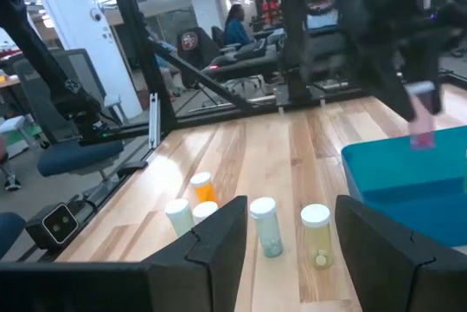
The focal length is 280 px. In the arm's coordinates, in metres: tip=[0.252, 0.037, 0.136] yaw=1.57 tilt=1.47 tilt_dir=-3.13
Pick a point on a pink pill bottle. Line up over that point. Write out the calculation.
Pink pill bottle: at (424, 130)
Where the gripper would land: below the image
Gap right in the image ≈ 0.133 m
Gap up in the image ≈ 0.161 m
Image right, in the arm's axes = (cos(yaw), sin(yaw)) = (cos(1.57), sin(1.57)) = (0.001, 1.000)
Image up, in the arm's axes = (-sin(yaw), cos(yaw)) = (-1.000, 0.001)
Move = gap right × image right + gap up × image up = 0.133 × (0.001, 1.000) + 0.161 × (-1.000, 0.001) = (-0.161, 0.133) m
Target = tip + move = (0.252, 0.037) + (-0.161, 0.133) = (0.091, 0.170) m
Length of the move = √((-0.161)² + 0.133²) = 0.209 m
Lined up before moving (within 0.02 m)? 0.209 ≥ 0.02, so no
